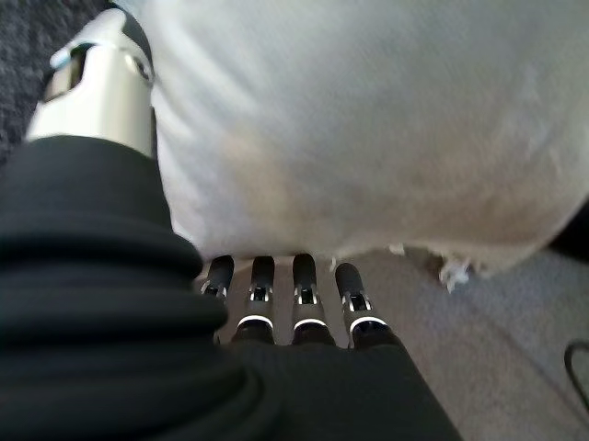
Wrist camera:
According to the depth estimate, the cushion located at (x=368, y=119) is 5.5 in from the camera.
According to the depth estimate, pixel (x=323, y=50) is 4.8 in from the camera.
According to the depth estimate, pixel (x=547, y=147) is 6.8 in from the camera.
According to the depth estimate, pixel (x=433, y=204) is 7.5 in from the camera.
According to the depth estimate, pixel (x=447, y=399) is 13.9 in from the camera.
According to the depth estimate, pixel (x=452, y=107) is 5.6 in from the camera.
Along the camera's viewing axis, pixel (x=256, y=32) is 4.8 in out.
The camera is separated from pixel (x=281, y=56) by 4.9 in.
